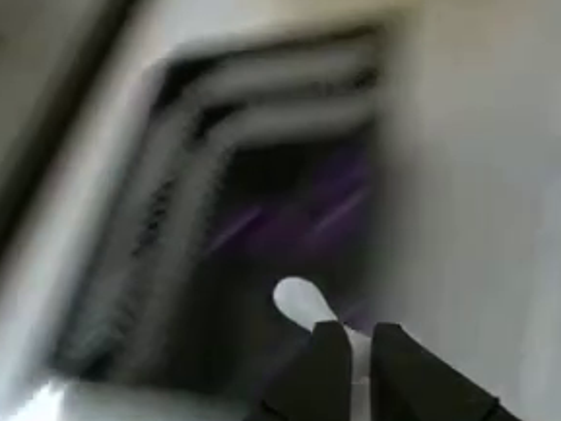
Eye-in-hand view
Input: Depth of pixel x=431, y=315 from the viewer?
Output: 0.220 meters or so.
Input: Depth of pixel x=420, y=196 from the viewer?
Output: 0.250 meters or so.
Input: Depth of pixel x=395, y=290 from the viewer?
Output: 0.231 meters or so.
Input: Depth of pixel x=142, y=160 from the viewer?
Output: 0.263 meters or so.
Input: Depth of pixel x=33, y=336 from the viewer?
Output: 0.300 meters or so.
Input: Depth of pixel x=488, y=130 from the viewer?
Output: 0.254 meters or so.
